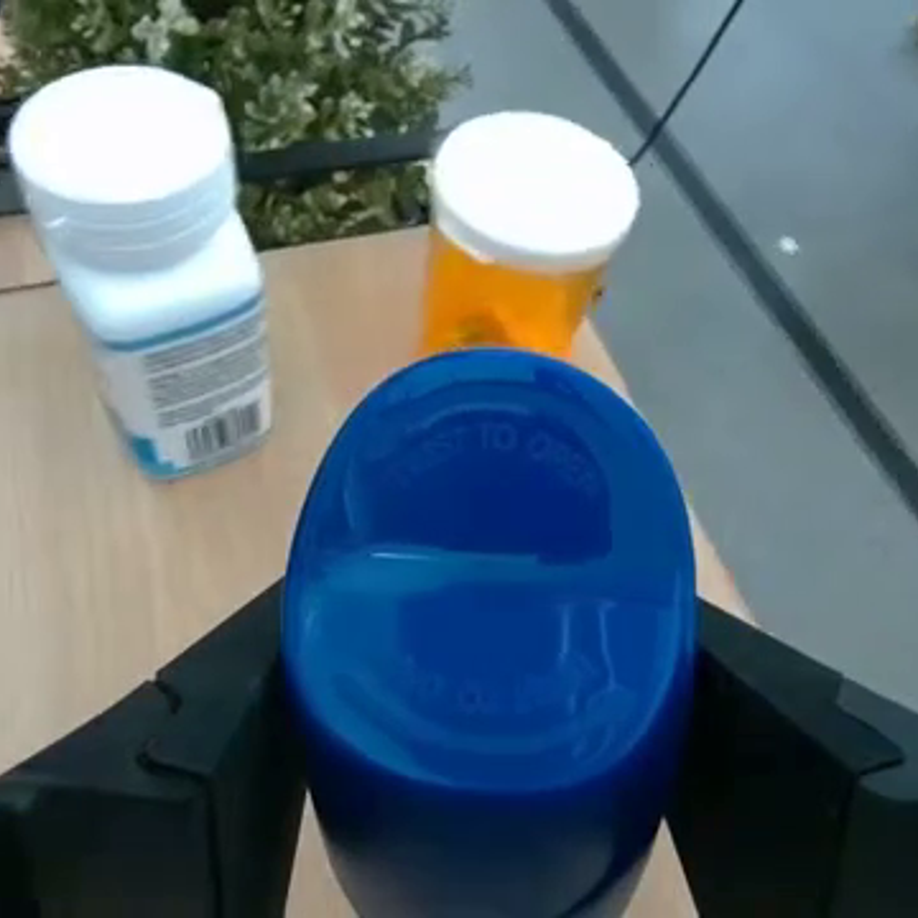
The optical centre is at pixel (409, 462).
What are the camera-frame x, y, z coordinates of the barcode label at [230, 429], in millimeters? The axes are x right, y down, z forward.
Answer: (-42, -9, 201)
